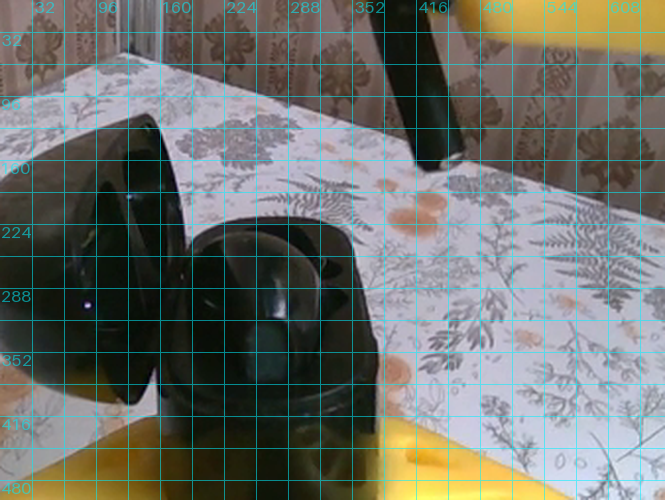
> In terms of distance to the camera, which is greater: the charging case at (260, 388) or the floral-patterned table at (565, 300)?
The floral-patterned table.
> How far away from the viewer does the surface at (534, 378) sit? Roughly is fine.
495 mm.
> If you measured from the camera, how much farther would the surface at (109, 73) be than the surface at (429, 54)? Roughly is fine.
705 mm.
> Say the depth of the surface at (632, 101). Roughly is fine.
703 mm.
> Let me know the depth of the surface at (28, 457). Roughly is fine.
387 mm.
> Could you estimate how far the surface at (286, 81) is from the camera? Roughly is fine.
849 mm.
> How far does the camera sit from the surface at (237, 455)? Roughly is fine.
62 mm.
